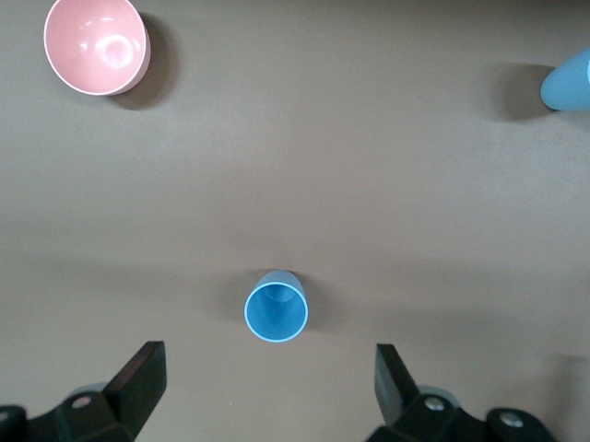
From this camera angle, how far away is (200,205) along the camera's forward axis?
0.535 metres

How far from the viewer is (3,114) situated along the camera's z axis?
20.96 inches

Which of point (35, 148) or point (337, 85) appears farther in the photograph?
point (35, 148)

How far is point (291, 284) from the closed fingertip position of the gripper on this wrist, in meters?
0.291

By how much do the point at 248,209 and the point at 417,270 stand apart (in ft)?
0.876

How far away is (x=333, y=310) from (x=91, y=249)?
0.388m

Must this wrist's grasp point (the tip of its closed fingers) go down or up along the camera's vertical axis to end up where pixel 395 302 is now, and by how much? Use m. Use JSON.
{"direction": "down", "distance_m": 0.062}

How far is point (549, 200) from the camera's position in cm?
50.7

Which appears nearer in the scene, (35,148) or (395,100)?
(395,100)

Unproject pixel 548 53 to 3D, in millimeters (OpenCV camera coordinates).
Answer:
(343, -230, 481)

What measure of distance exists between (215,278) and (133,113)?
0.898 ft

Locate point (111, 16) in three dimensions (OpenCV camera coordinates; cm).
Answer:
(-25.3, -28.1, 48.0)

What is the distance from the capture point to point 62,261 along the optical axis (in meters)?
0.560

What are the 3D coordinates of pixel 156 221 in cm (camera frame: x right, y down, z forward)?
(-21.5, -0.2, 54.2)

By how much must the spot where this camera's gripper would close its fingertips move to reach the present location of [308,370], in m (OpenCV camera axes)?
(0.028, 0.175, 0.399)

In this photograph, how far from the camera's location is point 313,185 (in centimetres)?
52.2

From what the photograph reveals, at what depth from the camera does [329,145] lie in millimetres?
513

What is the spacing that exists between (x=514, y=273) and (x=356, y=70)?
37.6cm

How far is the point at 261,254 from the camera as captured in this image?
21.28 inches

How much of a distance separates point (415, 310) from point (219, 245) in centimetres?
31.3

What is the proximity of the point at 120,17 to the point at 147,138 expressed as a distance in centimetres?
16.2

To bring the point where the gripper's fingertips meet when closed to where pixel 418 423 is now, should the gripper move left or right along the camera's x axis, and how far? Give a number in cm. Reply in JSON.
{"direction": "right", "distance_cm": 4.3}

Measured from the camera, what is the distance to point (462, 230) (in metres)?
0.519

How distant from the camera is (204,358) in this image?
569 millimetres

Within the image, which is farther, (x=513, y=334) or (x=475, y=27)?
(x=513, y=334)
